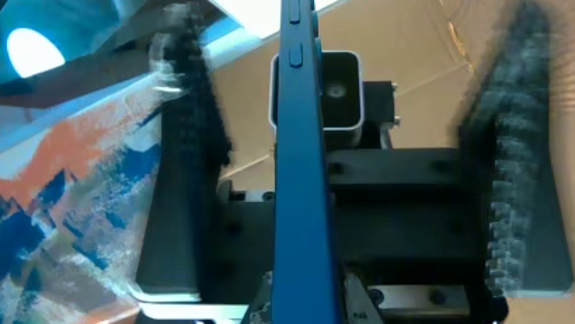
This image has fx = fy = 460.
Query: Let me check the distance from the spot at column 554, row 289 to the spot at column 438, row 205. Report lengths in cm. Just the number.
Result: 5
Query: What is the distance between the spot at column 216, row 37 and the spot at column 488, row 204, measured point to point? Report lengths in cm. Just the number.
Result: 91
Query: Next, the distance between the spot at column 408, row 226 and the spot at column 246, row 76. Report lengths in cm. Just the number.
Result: 85
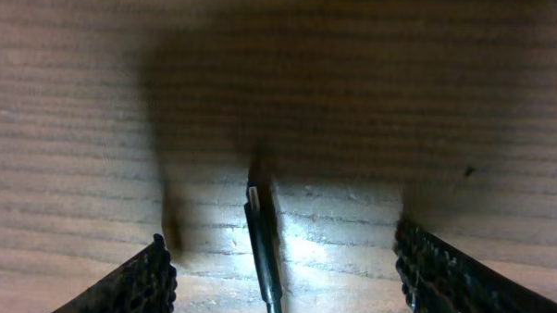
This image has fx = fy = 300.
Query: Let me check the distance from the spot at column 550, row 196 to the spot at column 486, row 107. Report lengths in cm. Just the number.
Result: 3
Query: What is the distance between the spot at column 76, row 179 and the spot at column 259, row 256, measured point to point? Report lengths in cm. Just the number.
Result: 6
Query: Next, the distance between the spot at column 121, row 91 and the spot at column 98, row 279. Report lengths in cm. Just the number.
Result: 7
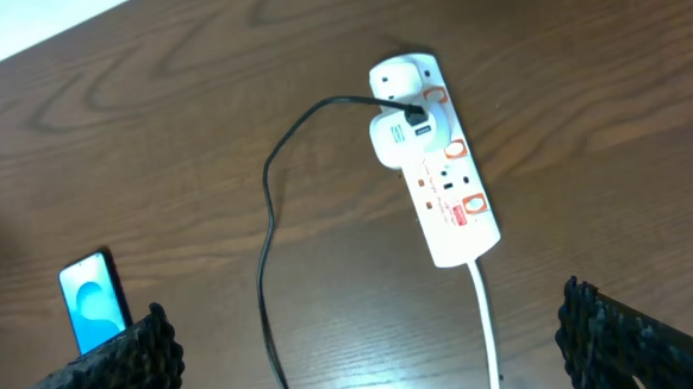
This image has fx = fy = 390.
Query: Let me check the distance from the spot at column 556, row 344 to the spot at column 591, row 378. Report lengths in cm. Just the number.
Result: 1
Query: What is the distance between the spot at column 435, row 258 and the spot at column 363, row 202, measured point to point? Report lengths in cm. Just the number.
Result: 9
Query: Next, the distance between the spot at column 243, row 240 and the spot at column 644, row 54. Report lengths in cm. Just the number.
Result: 44
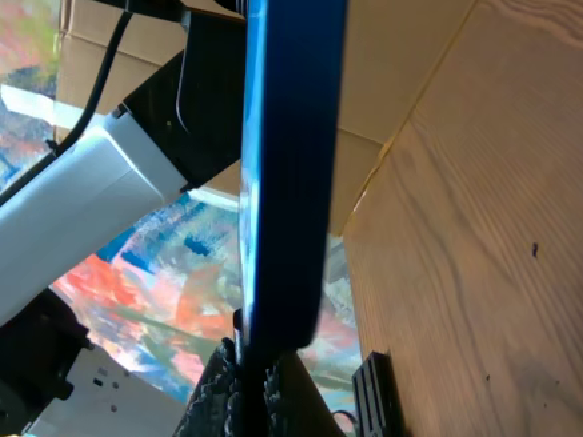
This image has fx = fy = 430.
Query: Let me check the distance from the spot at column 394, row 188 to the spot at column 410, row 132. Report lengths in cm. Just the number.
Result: 10
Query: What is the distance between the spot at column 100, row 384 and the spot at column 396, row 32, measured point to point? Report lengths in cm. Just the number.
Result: 64
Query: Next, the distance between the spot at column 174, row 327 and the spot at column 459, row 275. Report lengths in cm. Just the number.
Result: 83
